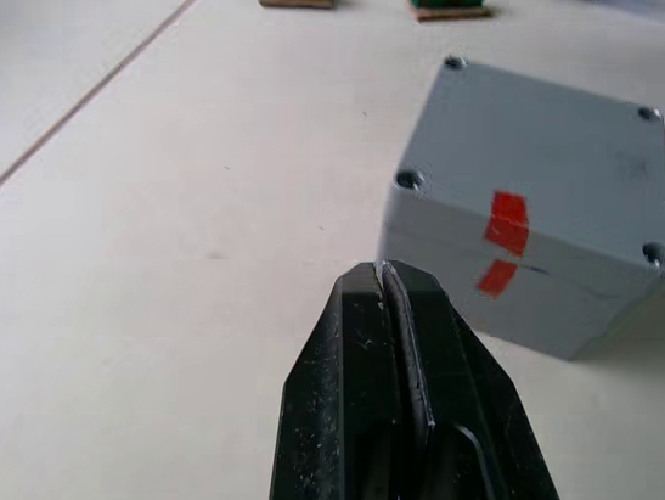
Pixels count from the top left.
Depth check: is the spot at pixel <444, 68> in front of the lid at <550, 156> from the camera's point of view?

no

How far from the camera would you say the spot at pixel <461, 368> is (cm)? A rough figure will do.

6 centimeters.

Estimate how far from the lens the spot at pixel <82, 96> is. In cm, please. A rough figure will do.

The spot at pixel <82, 96> sits about 24 centimeters away.

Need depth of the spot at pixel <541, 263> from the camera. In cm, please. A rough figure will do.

Estimated at 13 centimeters.

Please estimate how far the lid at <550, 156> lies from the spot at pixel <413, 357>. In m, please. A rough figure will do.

The distance is about 0.11 meters.

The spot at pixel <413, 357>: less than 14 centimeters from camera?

yes

